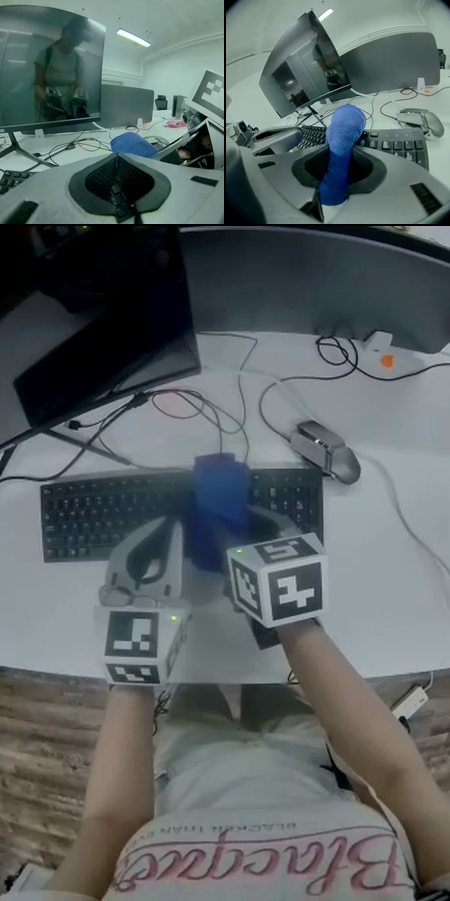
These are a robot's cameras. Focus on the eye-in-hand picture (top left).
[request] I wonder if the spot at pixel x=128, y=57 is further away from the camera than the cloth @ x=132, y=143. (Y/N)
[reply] Y
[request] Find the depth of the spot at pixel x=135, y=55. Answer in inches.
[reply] About 126 inches from the camera.
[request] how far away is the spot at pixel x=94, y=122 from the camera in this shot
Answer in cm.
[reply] The depth is 32 centimeters.
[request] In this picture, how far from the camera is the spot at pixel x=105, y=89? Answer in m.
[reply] Somewhere near 0.40 meters.
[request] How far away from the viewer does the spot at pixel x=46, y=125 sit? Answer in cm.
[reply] Maybe 19 centimeters.
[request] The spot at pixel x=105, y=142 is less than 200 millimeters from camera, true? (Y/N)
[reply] N
